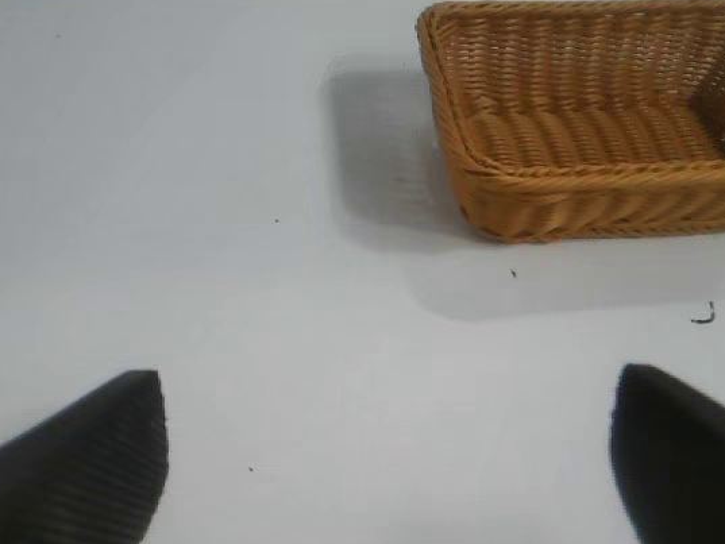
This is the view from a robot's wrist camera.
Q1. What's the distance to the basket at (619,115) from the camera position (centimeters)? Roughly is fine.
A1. 55

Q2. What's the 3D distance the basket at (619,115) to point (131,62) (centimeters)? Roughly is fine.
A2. 40

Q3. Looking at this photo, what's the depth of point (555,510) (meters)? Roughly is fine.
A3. 0.36

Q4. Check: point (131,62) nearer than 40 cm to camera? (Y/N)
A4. N

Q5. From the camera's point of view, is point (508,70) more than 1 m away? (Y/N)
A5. N

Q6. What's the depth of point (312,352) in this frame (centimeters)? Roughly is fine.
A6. 42

